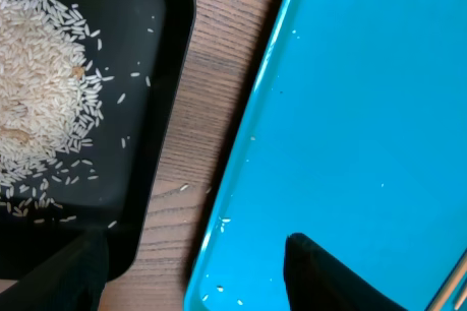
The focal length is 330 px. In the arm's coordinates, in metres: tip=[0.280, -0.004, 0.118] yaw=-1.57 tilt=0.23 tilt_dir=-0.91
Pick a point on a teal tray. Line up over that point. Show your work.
Teal tray: pixel (375, 162)
Going straight down, the gripper lands at: (164, 137)
Offset right in the picture ≈ 0.165 m
Offset up in the picture ≈ -0.040 m
Picture right, in the arm's axes = (cos(yaw), sin(yaw)) = (cos(-1.57), sin(-1.57)) = (0.001, -1.000)
Picture up, in the arm's axes = (-sin(yaw), cos(yaw)) = (1.000, 0.001)
Move = offset right × picture right + offset up × picture up = 0.165 × (0.001, -1.000) + (-0.040) × (1.000, 0.001) = (-0.040, -0.165) m
Target = tip + move = (0.280, -0.004) + (-0.040, -0.165) = (0.240, -0.169) m
Length of the move = √((-0.040)² + (-0.165)²) = 0.170 m
Lined up already (within 0.02 m)? 0.170 ≥ 0.02, so no
